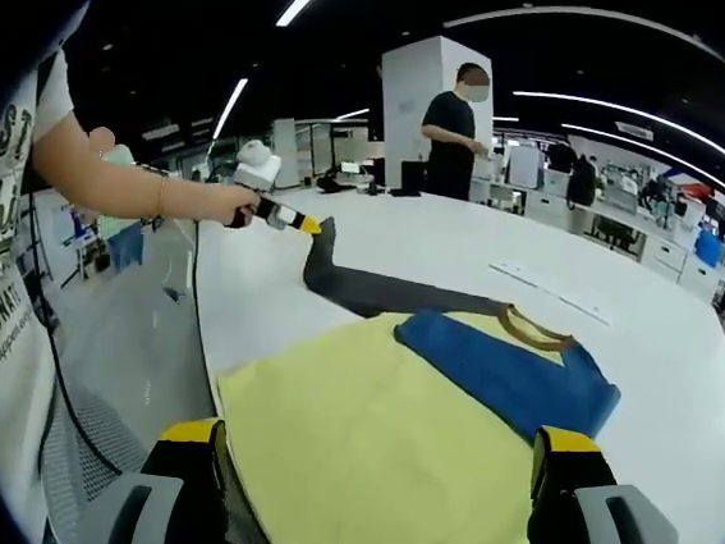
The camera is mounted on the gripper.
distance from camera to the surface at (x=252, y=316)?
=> 42.5 centimetres
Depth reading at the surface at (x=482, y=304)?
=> 41.6 centimetres
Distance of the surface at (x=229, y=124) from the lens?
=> 493.8 centimetres
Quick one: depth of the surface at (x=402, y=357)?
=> 31.8 centimetres
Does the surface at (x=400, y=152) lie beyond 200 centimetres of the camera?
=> yep
